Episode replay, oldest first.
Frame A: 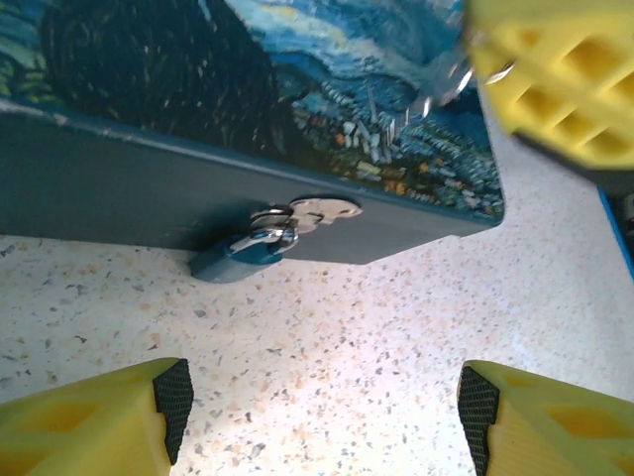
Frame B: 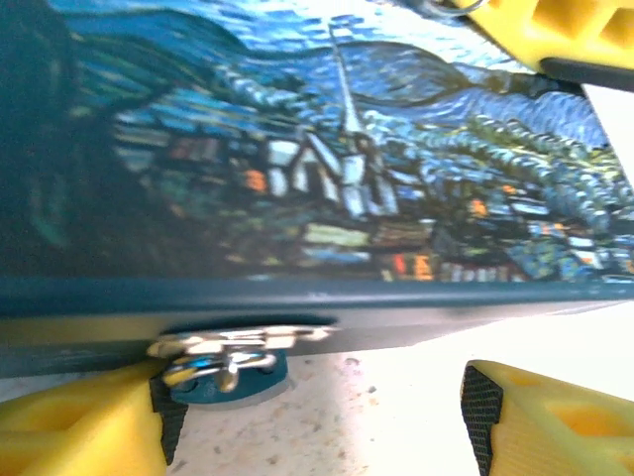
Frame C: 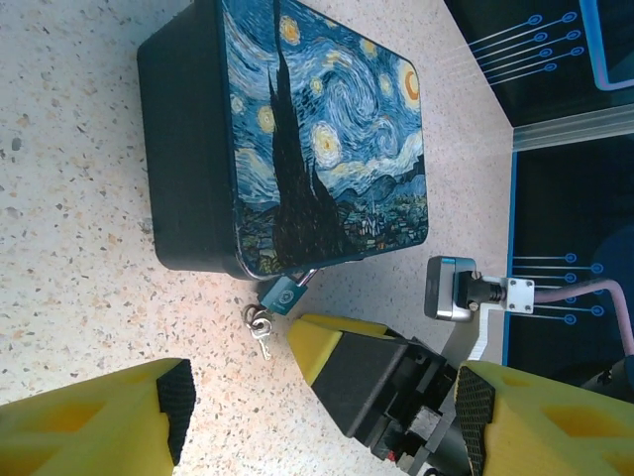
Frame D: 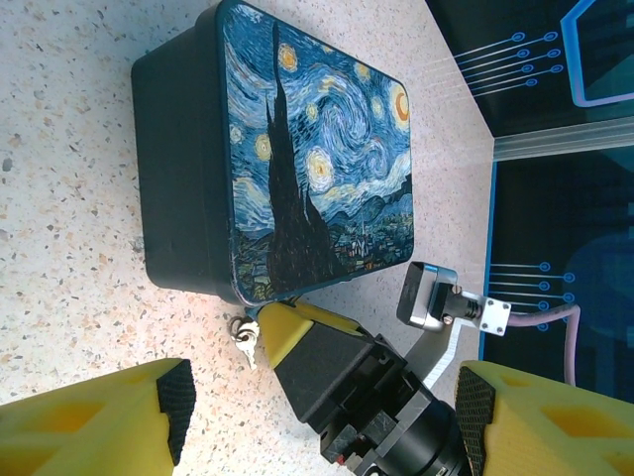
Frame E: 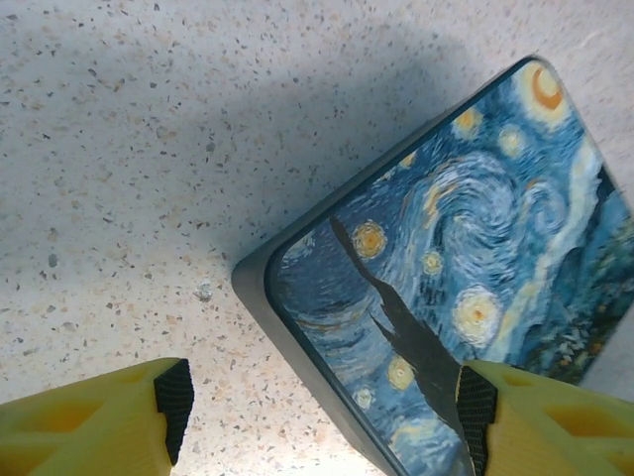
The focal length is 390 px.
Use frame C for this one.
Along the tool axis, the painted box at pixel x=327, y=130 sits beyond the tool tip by 13.4 cm.
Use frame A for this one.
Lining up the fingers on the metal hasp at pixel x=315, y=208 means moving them 0.2 cm left and 3.1 cm up.
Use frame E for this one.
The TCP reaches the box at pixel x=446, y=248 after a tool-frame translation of 4.7 cm right, 0.3 cm up and 6.2 cm forward.
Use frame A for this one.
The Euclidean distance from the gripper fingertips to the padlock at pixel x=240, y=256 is 4.9 cm.
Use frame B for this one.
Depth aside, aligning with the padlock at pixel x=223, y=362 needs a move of 1.9 cm left and 1.9 cm up.
